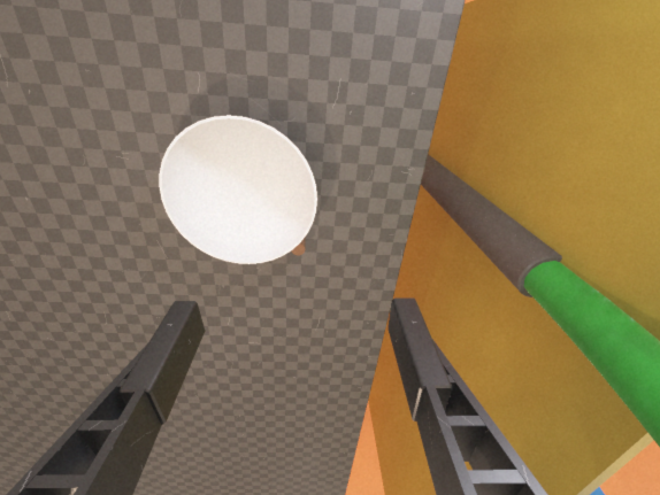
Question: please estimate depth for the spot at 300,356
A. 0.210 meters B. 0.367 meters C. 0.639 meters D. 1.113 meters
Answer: C

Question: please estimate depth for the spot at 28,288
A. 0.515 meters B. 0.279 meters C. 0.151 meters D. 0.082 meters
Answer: A

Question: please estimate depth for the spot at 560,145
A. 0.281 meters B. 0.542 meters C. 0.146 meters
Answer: B

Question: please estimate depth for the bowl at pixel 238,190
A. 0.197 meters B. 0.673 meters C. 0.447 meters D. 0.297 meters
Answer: C

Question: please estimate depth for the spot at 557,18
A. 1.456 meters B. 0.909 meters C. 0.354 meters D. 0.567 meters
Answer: D

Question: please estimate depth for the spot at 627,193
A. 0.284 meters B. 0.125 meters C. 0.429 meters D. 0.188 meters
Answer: C

